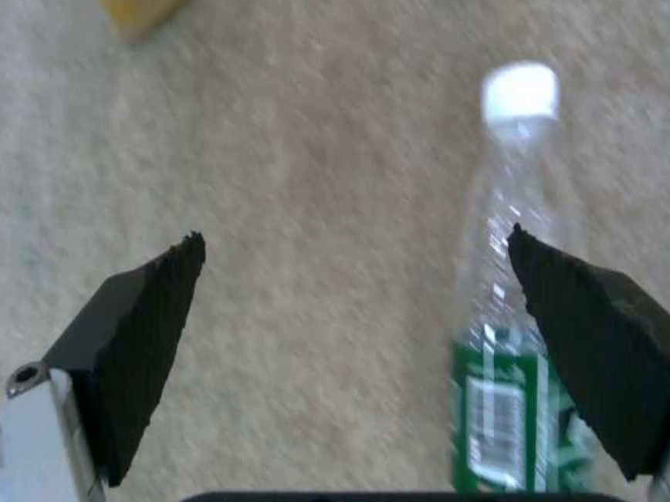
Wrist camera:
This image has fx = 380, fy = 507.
Estimate how far from the lens point (477, 210) is. Report lengths in cm. Roughly is fine.
Answer:
22 centimetres.
Which one is closer to the lens, point (631, 463) or point (21, 98), in this image?
Answer:
Point (631, 463).
Estimate depth: point (458, 99). Report lengths in cm. Roughly is fine.
Answer:
23 centimetres.
Find the distance between point (177, 268) and the camera. Report lengths in cm. Roughly is fine.
Answer:
11 centimetres.
Say the depth of point (524, 481). Report lengths in cm. Roughly is fine.
Answer:
16 centimetres.
So how far is point (21, 98) from point (458, 99) (cm)? Roughly is fine.
Answer:
39 centimetres.
please estimate depth for point (164, 351)
Report lengths in cm. Roughly is fine.
Answer:
10 centimetres.
Can you estimate how far point (631, 463) is from point (477, 210) (cm)? Roughly is fine.
Answer:
15 centimetres.
